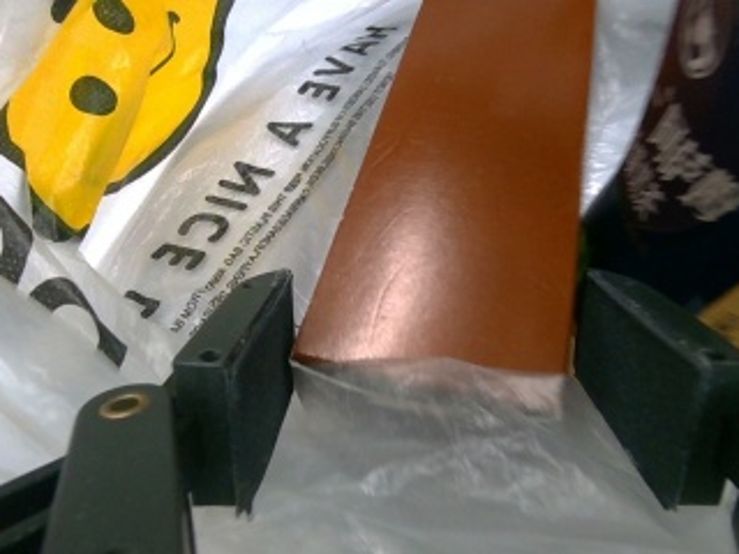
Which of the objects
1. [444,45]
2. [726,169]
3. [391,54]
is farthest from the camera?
[391,54]

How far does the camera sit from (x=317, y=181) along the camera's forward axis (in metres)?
0.17

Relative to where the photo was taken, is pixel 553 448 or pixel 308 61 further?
pixel 308 61

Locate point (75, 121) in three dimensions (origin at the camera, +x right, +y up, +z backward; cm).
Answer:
(-8.4, 4.5, -14.5)

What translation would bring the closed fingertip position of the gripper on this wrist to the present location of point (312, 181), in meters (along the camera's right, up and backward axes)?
(-0.034, 0.040, -0.063)

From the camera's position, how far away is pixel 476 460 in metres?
0.10

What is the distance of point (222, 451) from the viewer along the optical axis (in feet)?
0.22

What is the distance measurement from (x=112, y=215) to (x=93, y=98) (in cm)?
3.7

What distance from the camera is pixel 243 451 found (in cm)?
7.1

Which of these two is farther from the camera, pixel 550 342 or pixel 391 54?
pixel 391 54

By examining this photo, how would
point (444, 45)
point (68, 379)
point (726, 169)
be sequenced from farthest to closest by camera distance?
point (68, 379), point (444, 45), point (726, 169)

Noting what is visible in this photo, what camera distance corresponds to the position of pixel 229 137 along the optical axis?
18.8cm

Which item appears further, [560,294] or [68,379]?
[68,379]

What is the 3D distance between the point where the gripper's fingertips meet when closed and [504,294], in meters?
0.03

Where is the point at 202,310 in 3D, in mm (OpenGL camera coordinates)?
(-50, -10, -152)

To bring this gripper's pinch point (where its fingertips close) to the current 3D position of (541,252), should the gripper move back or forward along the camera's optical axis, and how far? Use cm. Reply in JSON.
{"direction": "back", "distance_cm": 2.9}

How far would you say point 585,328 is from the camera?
87mm

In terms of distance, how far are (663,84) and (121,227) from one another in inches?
6.17

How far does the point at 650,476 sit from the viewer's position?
0.238 feet

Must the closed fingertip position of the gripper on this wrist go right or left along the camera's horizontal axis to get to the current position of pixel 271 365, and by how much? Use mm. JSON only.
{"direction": "left", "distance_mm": 30}

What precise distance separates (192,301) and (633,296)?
122 millimetres

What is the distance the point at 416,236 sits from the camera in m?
0.09

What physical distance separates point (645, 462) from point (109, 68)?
0.17m

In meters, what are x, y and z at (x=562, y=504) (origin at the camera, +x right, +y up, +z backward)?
(0.038, -0.045, -0.096)

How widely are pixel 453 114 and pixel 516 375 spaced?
0.05 metres

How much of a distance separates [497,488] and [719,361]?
52 millimetres

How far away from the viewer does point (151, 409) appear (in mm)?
63
